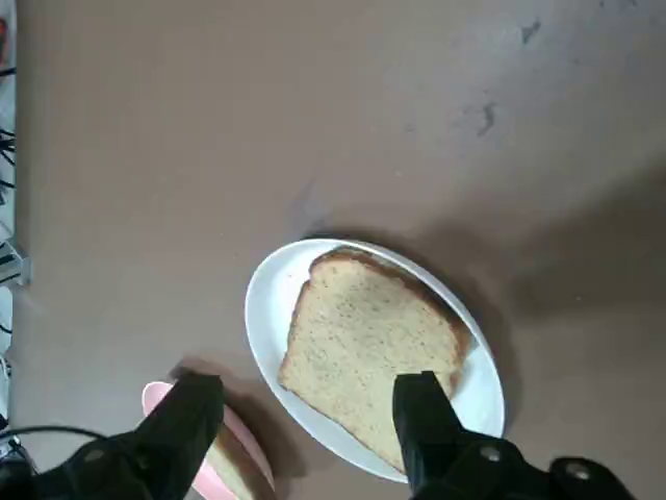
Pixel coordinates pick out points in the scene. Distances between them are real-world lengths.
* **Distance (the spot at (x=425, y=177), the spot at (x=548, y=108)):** 0.062 meters
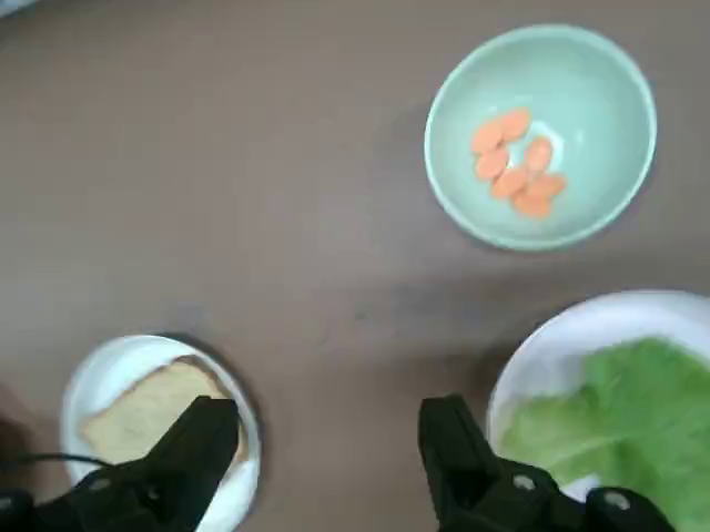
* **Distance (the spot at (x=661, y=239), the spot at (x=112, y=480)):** 0.311 meters
